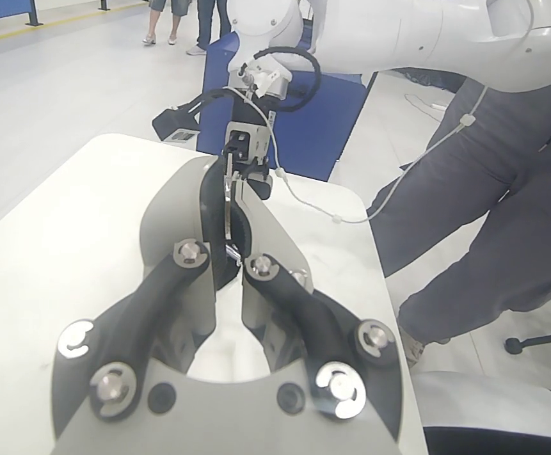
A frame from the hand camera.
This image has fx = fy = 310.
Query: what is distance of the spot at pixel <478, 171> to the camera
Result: 0.68 m.
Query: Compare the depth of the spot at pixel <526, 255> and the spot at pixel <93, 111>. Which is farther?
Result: The spot at pixel <93, 111>.
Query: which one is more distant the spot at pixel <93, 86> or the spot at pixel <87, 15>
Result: The spot at pixel <87, 15>.
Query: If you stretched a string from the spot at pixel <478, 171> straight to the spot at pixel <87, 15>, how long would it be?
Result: 4.79 m.
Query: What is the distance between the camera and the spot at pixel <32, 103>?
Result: 1.70 m.
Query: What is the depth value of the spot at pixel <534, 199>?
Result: 0.64 m.
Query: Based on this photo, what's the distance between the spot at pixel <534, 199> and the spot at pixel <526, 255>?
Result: 0.12 m.
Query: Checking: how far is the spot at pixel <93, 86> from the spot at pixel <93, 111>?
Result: 0.42 m.
